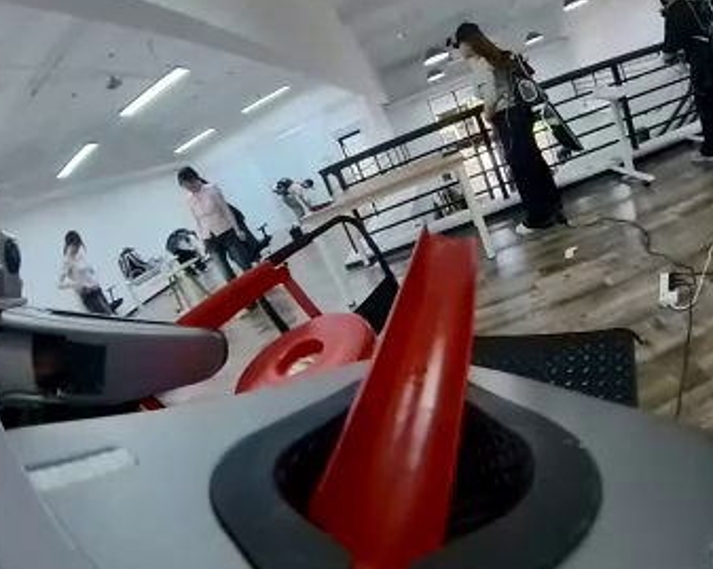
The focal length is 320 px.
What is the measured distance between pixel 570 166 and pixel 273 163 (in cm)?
507.5

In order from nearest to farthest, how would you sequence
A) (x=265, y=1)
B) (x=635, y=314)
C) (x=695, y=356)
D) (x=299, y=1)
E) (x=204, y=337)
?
(x=204, y=337)
(x=695, y=356)
(x=635, y=314)
(x=265, y=1)
(x=299, y=1)

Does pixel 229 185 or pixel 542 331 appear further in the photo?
pixel 229 185

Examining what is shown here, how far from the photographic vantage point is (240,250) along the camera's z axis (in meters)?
3.854

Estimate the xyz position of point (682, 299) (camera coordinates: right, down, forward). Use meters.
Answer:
(1.263, 0.143, 0.893)

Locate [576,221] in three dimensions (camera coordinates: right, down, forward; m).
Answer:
(1.500, -0.376, 1.828)

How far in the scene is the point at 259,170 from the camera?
5.823 metres

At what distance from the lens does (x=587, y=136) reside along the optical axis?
2182 mm

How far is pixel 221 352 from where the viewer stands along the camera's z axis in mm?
153

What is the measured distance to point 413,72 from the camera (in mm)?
6171

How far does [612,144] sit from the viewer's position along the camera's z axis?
6.902 feet

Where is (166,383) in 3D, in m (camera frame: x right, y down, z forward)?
(-0.083, 0.046, 0.135)

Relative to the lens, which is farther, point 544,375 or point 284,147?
point 284,147

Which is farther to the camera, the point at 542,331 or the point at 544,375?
the point at 542,331

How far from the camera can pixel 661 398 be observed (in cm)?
72.5

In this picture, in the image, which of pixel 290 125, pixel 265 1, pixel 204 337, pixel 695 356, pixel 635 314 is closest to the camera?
pixel 204 337

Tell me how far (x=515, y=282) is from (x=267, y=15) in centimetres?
299.8

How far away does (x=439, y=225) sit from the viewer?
2.797m

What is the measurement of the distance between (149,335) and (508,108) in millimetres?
2202

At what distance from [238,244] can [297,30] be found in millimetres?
2571

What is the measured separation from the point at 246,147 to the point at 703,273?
6607 mm

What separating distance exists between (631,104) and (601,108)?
464 mm

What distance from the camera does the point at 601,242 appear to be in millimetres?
1493
